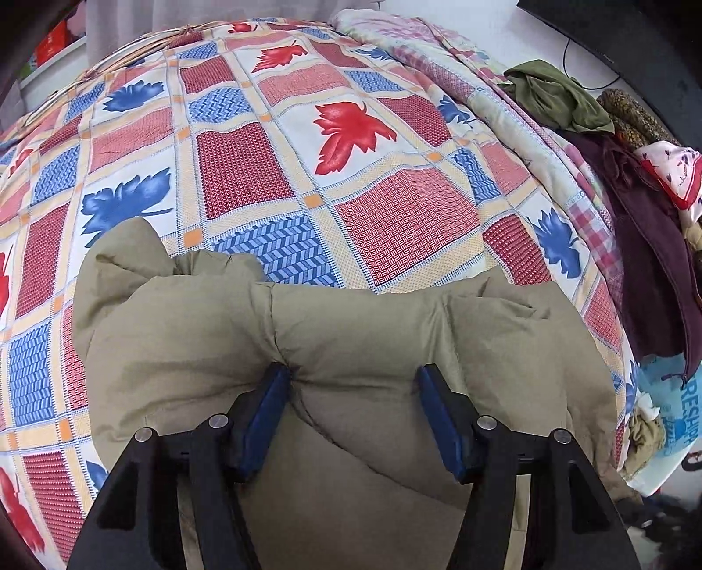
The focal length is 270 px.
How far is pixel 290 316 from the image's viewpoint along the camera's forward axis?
126 millimetres

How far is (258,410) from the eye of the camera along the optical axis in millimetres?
86

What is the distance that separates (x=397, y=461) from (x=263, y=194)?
254 mm

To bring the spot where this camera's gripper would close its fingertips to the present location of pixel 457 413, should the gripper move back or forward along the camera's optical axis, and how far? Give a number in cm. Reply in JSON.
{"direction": "back", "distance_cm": 4.6}

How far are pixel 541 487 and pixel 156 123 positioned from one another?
507 millimetres

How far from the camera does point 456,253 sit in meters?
0.244

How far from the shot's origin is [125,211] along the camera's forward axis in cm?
20.6

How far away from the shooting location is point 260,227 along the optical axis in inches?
9.15

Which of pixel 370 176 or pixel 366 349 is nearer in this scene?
pixel 366 349

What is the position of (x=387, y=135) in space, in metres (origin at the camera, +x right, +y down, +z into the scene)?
(0.044, -0.213, 0.302)

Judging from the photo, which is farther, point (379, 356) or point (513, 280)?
point (513, 280)

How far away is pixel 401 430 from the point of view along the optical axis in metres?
0.116

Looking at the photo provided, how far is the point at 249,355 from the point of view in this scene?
121mm

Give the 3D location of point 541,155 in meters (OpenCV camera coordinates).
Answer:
(0.347, -0.269, 0.359)

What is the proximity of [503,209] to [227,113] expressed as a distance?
39.8cm

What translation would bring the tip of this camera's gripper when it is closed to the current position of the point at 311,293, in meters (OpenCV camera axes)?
(-0.020, -0.039, 0.004)

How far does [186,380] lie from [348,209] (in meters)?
0.211

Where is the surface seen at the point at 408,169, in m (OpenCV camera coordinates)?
(0.062, -0.149, 0.280)

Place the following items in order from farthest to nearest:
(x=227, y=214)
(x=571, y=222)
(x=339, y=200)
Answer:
(x=571, y=222), (x=339, y=200), (x=227, y=214)

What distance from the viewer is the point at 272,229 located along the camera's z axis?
23.4 centimetres

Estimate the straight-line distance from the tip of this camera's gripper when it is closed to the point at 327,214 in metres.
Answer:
0.172

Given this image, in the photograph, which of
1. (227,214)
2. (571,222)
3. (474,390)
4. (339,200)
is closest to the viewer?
(474,390)

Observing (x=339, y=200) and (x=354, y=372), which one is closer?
(x=354, y=372)

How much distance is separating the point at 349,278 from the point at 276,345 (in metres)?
0.115

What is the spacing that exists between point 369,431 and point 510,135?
56.2 centimetres

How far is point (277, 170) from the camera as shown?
27.2cm

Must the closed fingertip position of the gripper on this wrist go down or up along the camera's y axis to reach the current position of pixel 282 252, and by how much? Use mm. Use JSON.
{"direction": "up", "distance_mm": 77}
